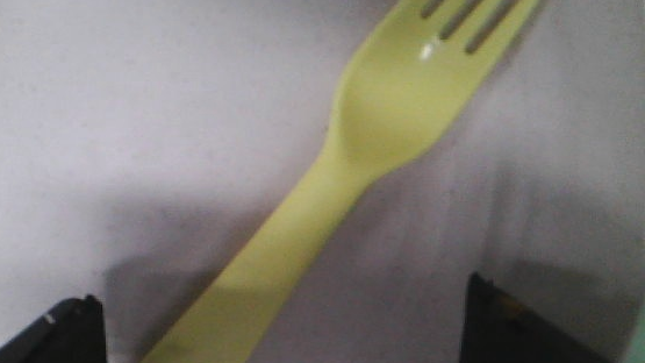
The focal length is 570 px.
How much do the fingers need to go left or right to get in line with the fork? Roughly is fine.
right by 1 in
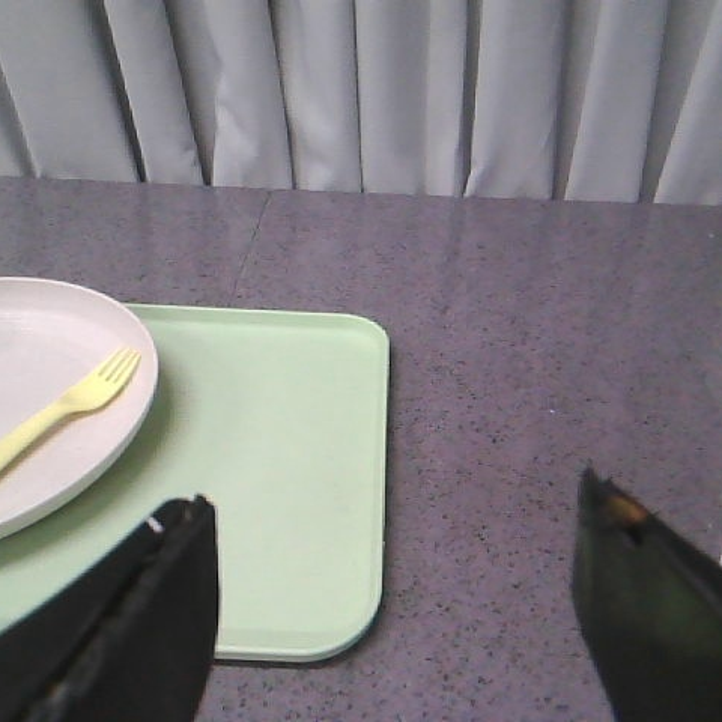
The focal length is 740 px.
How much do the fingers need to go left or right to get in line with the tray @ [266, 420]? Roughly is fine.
left by 3 in
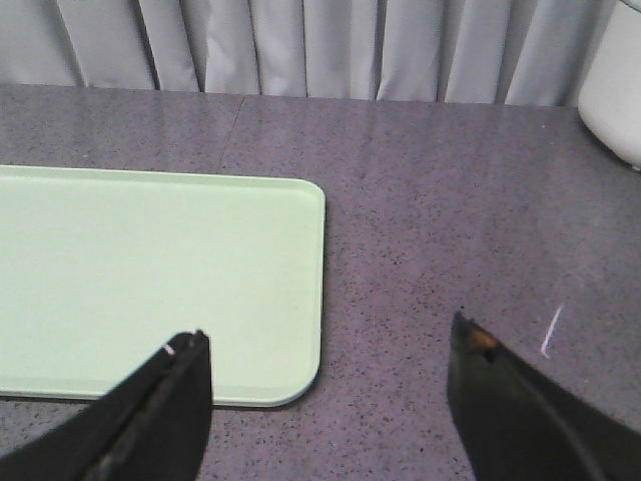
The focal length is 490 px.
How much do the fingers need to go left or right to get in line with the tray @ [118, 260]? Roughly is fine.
left by 7 in
